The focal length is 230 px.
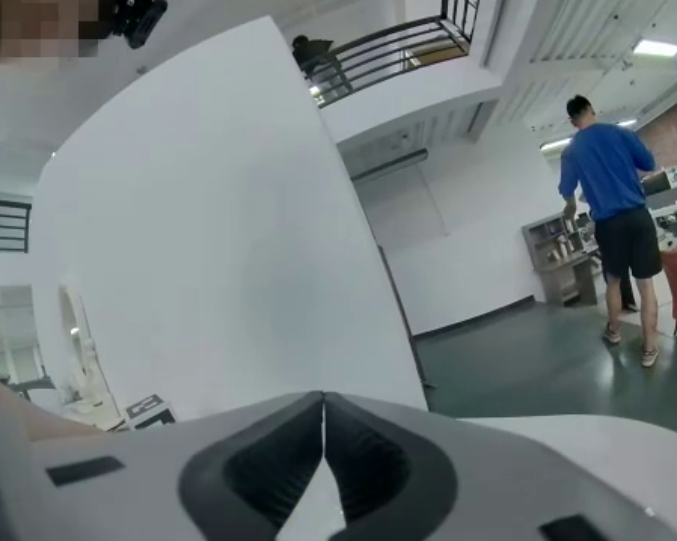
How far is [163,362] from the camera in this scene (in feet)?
1.744

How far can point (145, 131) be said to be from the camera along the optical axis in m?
0.671

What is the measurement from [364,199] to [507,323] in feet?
8.435

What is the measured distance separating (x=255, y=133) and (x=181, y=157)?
292 mm

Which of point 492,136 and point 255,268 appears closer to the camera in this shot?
point 255,268

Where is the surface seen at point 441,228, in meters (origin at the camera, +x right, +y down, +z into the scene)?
(1.438, -0.596, 3.054)

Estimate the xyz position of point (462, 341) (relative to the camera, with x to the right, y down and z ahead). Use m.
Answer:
(1.539, 0.860, 2.574)

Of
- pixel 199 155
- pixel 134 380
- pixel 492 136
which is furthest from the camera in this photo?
pixel 492 136

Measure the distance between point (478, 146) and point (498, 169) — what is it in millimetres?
434

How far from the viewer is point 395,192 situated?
320.6 cm

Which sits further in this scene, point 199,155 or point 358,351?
point 199,155

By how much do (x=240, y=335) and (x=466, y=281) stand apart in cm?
317.9

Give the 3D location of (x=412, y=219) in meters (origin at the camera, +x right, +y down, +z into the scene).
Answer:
(1.053, -0.731, 3.153)

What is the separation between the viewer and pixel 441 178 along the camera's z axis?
3037 millimetres

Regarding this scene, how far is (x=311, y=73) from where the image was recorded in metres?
2.223

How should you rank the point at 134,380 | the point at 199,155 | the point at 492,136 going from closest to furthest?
the point at 134,380 → the point at 199,155 → the point at 492,136

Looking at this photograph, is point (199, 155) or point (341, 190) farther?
point (199, 155)

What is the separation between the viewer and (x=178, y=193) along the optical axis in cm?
59.9

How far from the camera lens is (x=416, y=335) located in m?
3.143

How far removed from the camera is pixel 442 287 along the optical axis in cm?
306.1

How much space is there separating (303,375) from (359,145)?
235.6cm

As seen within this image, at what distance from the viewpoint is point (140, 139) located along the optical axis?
0.678 metres

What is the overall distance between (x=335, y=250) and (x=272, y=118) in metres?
0.404
